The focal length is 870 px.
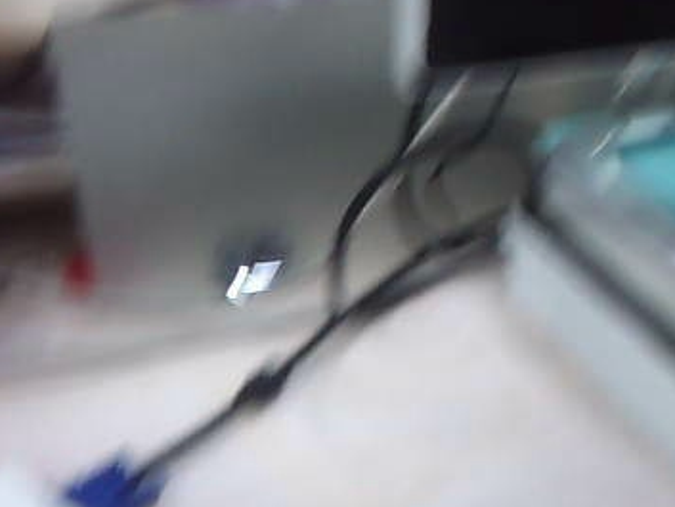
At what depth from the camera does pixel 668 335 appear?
395 mm

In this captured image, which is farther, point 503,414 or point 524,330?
point 524,330

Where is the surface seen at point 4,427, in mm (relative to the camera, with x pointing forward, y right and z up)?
(430, -154, -82)

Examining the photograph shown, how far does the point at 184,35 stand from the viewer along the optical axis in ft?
1.45

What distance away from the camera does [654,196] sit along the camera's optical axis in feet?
1.32

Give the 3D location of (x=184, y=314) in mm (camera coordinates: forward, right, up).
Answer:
(500, -84, -35)

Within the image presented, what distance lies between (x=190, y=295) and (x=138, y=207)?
0.199 ft

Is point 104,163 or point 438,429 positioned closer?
point 438,429

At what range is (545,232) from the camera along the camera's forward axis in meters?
0.48

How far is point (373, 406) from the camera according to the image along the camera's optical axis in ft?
1.42

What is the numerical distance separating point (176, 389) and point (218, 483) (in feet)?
0.24

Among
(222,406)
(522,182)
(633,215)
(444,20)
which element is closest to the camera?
(444,20)

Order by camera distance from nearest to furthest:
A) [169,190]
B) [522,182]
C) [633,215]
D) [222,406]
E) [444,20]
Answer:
[444,20]
[633,215]
[222,406]
[169,190]
[522,182]

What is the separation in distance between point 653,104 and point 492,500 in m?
0.26

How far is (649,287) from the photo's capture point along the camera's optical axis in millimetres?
414

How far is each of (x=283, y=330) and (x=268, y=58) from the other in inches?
5.73

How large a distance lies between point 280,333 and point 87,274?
0.403ft

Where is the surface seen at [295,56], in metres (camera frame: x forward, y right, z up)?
(0.463, -0.021, 0.102)

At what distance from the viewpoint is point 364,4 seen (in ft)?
1.50

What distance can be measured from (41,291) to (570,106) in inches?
12.63

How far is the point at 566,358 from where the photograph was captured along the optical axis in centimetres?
46.1

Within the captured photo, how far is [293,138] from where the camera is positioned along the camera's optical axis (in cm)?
48.7

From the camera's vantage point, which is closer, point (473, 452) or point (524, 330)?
point (473, 452)
